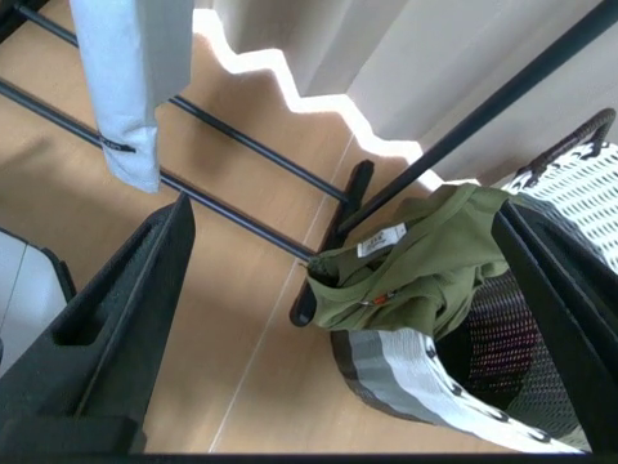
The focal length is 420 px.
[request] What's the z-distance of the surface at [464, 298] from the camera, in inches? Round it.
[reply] ~16 inches
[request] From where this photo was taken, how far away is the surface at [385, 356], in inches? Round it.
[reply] ~19 inches
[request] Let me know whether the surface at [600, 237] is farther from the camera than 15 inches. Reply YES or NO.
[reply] YES
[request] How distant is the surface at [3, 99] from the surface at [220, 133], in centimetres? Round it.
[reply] ~36 centimetres
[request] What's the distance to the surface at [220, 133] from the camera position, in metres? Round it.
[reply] ~0.83 metres
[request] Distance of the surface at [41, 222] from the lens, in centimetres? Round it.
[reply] ~66 centimetres
